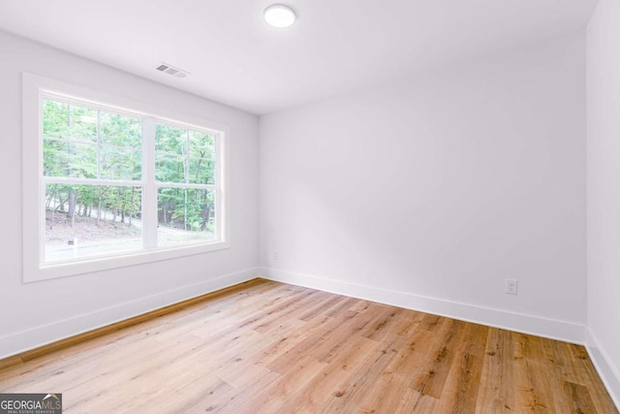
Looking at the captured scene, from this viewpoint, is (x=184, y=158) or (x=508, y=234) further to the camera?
(x=184, y=158)

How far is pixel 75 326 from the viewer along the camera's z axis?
2541 millimetres

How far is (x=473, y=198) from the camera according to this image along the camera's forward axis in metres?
2.79

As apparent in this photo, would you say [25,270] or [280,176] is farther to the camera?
[280,176]

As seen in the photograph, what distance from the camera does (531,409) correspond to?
1624 millimetres

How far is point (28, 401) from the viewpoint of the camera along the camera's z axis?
1.72 metres

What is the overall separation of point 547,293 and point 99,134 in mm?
4367

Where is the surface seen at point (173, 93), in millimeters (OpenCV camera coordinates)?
(-1598, -1330, 3357)

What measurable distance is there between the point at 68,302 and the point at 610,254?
13.5 feet

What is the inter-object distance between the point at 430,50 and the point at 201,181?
3.01m

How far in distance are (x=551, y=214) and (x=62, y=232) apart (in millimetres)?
4315

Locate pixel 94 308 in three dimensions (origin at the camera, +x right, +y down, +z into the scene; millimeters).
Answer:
(-2016, 951, 2676)

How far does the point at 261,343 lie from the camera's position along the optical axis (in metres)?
2.39

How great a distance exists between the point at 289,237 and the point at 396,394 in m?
2.65

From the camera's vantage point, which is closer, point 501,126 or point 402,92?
point 501,126

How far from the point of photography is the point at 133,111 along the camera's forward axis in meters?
3.00

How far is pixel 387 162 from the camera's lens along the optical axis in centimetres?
330

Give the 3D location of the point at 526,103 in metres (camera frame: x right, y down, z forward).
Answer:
(1.92, -0.92, 2.53)

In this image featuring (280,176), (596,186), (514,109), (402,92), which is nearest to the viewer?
(596,186)

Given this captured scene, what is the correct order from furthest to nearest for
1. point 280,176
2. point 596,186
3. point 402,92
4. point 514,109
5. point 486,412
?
point 280,176, point 402,92, point 514,109, point 596,186, point 486,412

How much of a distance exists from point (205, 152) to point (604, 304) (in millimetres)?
4124

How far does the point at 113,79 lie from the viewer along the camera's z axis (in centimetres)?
283

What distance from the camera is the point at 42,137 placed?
2.44 meters
